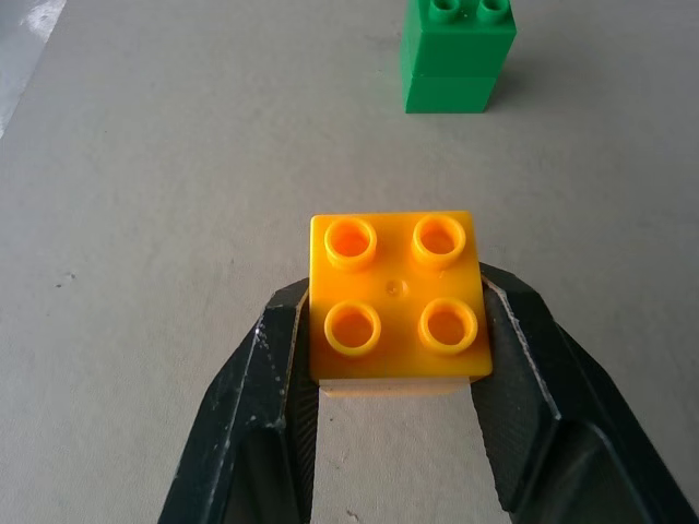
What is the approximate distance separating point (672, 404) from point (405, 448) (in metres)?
0.079

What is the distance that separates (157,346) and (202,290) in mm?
20

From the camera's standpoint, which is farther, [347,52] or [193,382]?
[347,52]

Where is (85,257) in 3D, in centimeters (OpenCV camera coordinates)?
(-8.3, -0.2, 13.4)

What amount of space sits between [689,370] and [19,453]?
0.188m

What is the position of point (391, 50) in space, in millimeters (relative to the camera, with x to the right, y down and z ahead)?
(16, -84, 168)

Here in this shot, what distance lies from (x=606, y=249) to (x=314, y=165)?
10.0 centimetres

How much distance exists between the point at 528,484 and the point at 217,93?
15.5cm

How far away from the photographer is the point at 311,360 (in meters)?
0.077

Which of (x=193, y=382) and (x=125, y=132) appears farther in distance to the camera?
(x=125, y=132)

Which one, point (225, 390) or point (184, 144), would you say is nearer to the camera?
point (225, 390)

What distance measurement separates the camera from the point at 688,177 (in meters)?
0.149

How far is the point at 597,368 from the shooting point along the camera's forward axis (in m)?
0.063

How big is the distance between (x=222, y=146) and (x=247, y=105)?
20 mm

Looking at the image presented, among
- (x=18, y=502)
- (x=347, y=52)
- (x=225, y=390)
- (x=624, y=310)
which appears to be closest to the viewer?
(x=225, y=390)

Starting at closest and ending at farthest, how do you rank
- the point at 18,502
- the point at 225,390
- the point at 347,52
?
the point at 225,390 → the point at 18,502 → the point at 347,52

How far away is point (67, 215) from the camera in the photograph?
0.139 m

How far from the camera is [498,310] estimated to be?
0.077 meters

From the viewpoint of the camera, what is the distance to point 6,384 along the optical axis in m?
0.119

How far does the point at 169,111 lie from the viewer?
15.5 centimetres

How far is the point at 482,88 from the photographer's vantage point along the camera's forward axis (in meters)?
0.148

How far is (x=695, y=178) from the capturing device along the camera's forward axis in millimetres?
149

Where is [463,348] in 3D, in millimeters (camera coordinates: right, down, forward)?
(19, 14, 72)
